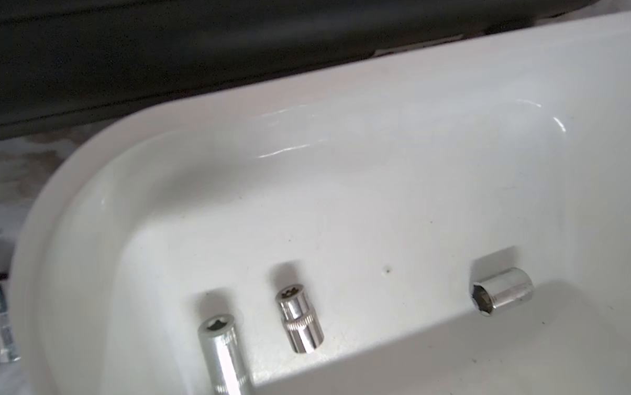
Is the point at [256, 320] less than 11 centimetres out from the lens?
No
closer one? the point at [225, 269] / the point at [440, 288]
Going with the point at [225, 269].
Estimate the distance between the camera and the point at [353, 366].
Roughly 17 centimetres.
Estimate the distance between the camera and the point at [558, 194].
Depth: 19 centimetres.
